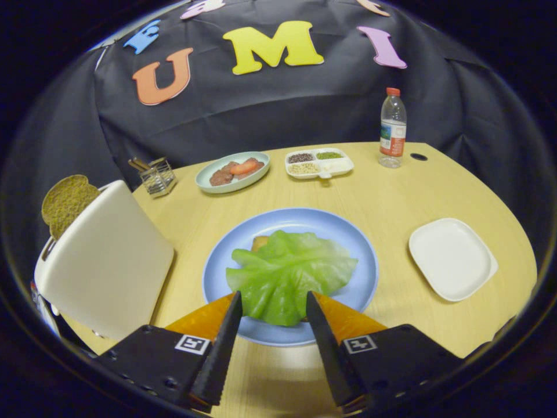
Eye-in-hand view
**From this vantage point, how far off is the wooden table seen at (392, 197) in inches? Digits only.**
12.3

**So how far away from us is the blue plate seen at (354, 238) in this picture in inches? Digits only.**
8.8

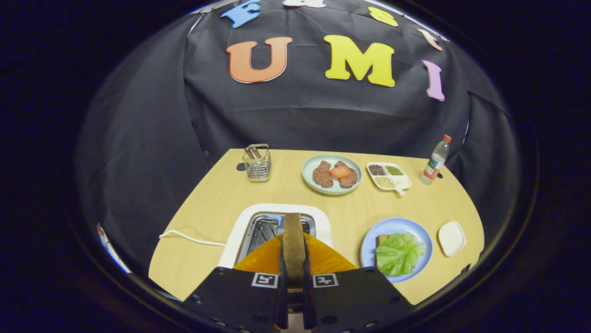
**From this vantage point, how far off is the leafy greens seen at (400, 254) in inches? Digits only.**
8.5

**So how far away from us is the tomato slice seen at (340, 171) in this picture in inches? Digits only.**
19.2

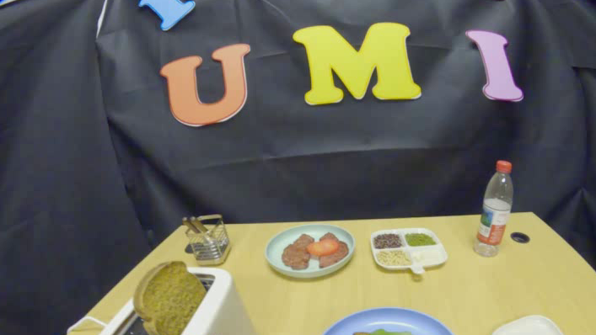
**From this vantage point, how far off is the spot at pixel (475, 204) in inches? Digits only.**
31.2

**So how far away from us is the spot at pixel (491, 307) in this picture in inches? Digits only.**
12.5

